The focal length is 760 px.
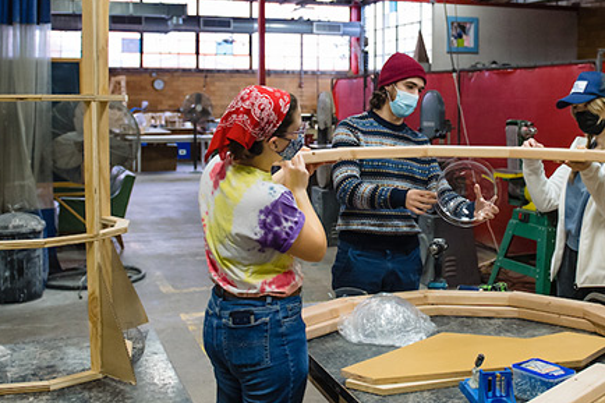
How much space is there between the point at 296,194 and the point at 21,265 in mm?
4417

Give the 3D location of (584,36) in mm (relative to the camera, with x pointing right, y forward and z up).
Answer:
(4507, 11706, 2622)

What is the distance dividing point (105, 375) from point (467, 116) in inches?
249

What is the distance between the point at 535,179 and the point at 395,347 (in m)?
0.92

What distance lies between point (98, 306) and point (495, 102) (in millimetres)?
5807

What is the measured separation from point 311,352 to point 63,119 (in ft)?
15.0

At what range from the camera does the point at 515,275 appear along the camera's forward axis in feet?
20.9

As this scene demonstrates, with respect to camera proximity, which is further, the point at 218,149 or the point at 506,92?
the point at 506,92

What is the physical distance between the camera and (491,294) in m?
2.75

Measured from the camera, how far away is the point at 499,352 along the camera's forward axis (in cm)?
221

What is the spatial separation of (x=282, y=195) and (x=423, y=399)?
0.63m

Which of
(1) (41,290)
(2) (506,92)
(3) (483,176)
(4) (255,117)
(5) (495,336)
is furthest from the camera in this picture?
(2) (506,92)

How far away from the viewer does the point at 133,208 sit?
411 inches

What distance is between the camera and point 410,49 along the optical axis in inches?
466

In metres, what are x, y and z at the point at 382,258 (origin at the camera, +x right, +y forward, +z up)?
(0.30, 2.88, -0.21)

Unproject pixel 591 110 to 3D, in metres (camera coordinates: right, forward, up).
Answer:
(1.04, 2.64, 0.32)

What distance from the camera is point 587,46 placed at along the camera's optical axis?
38.2 feet

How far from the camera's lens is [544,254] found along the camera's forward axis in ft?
16.0

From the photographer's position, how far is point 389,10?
517 inches

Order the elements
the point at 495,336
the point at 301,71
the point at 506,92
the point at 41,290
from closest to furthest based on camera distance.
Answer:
the point at 495,336 → the point at 41,290 → the point at 506,92 → the point at 301,71

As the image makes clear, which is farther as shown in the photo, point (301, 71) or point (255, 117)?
point (301, 71)

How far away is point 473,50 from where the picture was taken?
11.3 m
